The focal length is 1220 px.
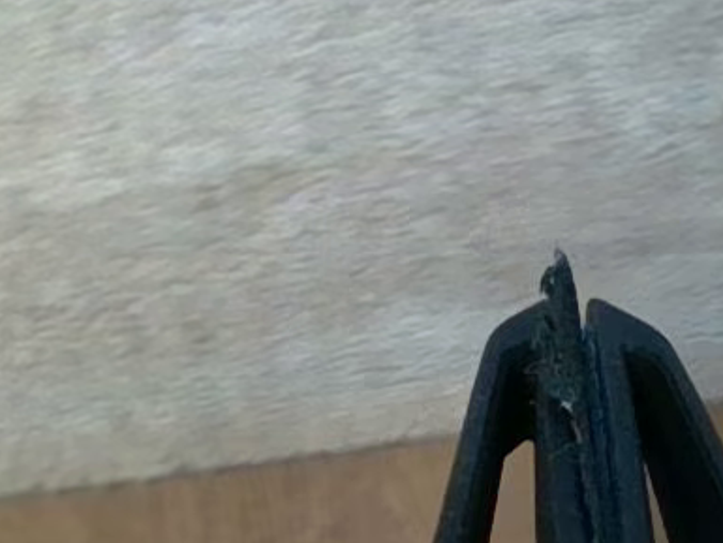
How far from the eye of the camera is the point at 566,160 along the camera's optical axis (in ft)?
1.45

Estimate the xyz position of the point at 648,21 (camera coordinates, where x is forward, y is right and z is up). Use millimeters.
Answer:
(423, 99, 85)

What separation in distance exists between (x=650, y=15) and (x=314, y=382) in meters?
0.19

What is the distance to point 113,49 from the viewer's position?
44.9cm

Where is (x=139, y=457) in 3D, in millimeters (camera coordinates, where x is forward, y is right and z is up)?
(501, -90, -77)

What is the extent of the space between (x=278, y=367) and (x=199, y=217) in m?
0.07

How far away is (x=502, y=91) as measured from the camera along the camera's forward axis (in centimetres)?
43.6

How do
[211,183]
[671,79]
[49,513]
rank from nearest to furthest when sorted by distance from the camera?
[671,79], [211,183], [49,513]

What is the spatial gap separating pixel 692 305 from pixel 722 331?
16mm

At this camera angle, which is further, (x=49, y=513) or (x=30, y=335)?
(x=49, y=513)

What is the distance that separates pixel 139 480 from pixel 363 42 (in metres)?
0.20

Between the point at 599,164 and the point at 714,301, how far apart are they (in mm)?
69

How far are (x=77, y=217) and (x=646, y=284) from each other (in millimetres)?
214

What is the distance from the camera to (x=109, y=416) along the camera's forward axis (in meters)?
0.50

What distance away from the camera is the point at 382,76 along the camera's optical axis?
1.443 feet

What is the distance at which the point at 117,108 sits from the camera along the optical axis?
0.46 m

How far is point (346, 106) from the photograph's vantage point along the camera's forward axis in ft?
1.46

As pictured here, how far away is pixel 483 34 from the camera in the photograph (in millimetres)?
431

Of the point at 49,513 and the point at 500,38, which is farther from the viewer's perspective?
the point at 49,513

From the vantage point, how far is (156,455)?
0.50 m

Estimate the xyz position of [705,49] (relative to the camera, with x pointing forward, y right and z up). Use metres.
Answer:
(0.423, 0.120, 0.076)

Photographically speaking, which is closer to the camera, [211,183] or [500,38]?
[500,38]

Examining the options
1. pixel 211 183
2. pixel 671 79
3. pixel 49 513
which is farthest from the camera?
pixel 49 513
